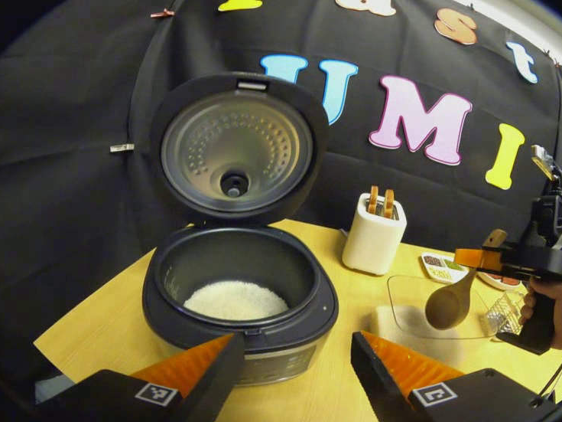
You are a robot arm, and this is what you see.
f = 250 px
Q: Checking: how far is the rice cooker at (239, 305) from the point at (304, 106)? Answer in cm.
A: 32 cm
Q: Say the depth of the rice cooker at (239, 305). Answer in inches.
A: 13 in
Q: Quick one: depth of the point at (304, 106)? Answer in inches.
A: 10 in
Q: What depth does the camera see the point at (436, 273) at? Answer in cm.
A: 55 cm
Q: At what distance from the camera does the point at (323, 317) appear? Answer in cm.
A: 23 cm
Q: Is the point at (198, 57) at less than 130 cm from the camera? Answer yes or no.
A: yes
